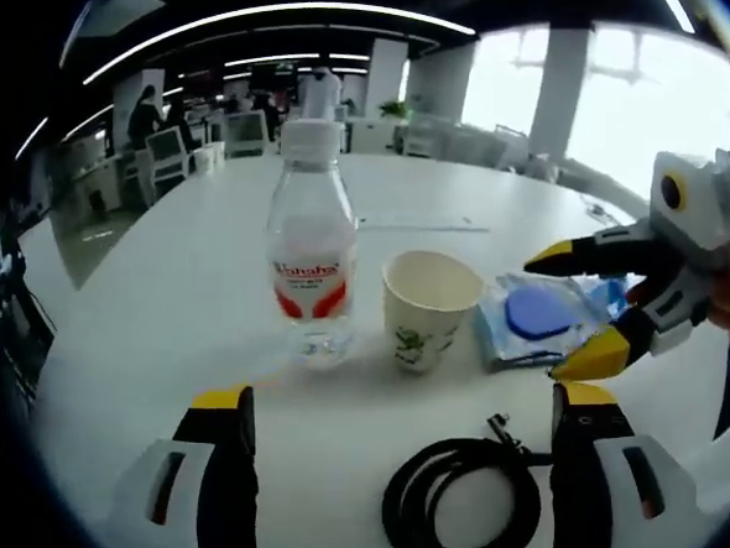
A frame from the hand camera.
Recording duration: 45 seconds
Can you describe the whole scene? A clear bottle, a paper cup, a soft packet with a blue lid and a coiled black cable sit on a white table. Gripper jaws with yellow tips appear at the bottom, and another similar gripper reaches in from the right. Behind the table is an office-like room with chairs, a few people and bright windows.
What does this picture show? It shows a white table with a plastic bottle, a paper cup, a packet with a blue lid and a coiled black cable, with gripper fingers reaching in.
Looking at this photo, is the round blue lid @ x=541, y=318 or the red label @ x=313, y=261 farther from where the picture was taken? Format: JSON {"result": "round blue lid"}
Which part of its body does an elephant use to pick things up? An elephant picks things up with its trunk.
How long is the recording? 45 seconds
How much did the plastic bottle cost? The photo can't tell me that.
